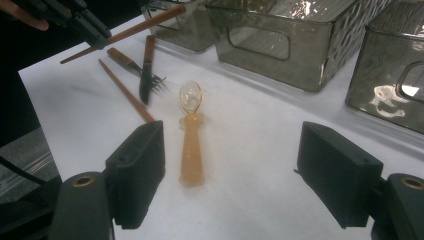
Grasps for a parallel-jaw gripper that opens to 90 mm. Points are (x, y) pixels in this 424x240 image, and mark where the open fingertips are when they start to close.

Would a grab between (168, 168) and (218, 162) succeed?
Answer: Yes

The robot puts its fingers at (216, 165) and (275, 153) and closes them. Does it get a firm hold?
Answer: No

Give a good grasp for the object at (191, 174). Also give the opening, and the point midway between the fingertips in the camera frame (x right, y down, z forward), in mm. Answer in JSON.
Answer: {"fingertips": [[174, 148], [211, 142]], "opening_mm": 37, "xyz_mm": [-19, 25, 212]}

